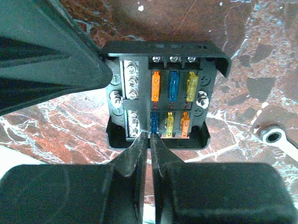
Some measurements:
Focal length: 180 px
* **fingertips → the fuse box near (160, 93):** 3.8 cm
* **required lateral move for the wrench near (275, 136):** Right
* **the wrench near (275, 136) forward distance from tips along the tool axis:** 2.1 cm
